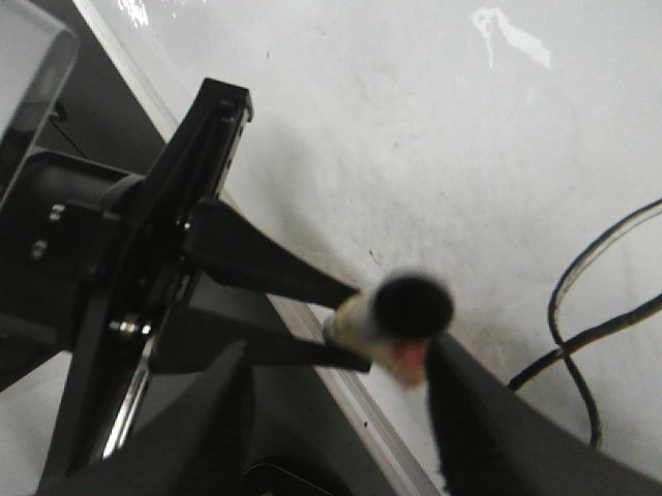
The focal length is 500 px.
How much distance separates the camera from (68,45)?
132 mm

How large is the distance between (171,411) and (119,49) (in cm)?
44.2

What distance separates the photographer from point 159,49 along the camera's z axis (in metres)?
0.39

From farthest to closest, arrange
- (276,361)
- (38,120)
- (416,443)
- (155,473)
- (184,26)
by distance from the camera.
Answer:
(184,26) → (416,443) → (276,361) → (38,120) → (155,473)

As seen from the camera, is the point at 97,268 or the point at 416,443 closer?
the point at 97,268

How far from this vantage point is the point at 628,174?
158mm

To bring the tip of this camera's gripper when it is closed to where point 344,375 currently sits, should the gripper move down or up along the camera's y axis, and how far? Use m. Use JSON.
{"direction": "down", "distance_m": 0.041}

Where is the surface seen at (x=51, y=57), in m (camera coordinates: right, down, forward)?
(-0.069, -0.044, 0.124)

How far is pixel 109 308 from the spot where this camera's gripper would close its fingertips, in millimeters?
78

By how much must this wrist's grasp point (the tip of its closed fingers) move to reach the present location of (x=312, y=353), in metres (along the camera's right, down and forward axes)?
(-0.008, 0.007, 0.050)

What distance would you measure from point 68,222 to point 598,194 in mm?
166

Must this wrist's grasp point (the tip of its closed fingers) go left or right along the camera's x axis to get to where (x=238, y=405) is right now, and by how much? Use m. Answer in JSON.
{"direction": "left", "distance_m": 0.021}

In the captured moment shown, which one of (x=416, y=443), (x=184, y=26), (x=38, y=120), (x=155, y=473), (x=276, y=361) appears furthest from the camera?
(x=184, y=26)

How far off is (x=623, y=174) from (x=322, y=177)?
14.3 centimetres

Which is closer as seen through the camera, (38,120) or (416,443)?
(38,120)

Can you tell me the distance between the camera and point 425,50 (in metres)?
0.21

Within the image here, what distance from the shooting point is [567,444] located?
7.0 cm

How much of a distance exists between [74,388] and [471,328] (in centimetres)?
14.4

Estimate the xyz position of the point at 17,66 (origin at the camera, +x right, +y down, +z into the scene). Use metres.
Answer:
(-0.071, -0.038, 0.114)

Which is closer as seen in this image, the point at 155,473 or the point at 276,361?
the point at 155,473

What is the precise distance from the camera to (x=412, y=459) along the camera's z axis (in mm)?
239

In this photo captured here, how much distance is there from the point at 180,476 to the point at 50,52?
0.10 metres

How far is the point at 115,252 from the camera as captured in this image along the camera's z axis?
154 mm

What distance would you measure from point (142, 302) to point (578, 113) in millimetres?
156

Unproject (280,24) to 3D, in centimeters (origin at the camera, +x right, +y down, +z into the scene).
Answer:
(-3.0, -11.6, 27.7)

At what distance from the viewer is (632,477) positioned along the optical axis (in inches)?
2.40

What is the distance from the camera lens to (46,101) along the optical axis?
0.14 m
